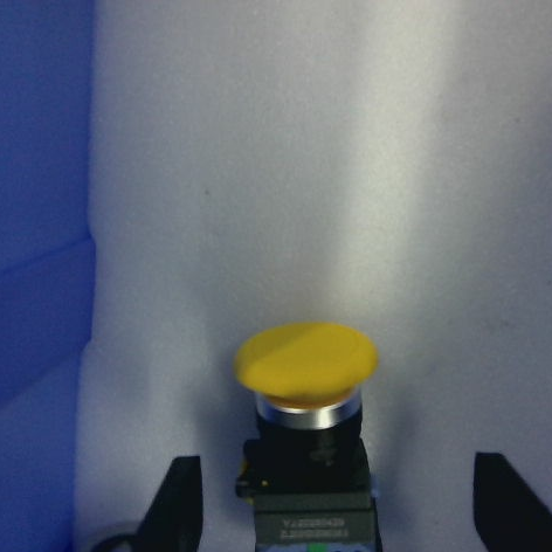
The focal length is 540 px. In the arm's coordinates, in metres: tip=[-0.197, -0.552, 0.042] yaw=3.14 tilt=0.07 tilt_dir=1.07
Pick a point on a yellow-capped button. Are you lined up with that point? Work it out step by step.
Yellow-capped button: pixel (305, 365)
Going straight down, the gripper lands at: (335, 476)
Offset right in the picture ≈ -0.007 m
Offset up in the picture ≈ 0.038 m
Picture right, in the arm's axes = (cos(yaw), sin(yaw)) = (cos(3.14), sin(3.14)) = (-1.000, 0.002)
Picture up, in the arm's axes = (-sin(yaw), cos(yaw)) = (-0.002, -1.000)
Move = offset right × picture right + offset up × picture up = -0.007 × (-1.000, 0.002) + 0.038 × (-0.002, -1.000) = (0.007, -0.038) m
Goal = tip + move = (-0.197, -0.552) + (0.007, -0.038) = (-0.190, -0.590) m
Distance to move = √(0.007² + (-0.038)²) = 0.039 m
Lined up (within 0.02 m)? 0.039 ≥ 0.02, so no
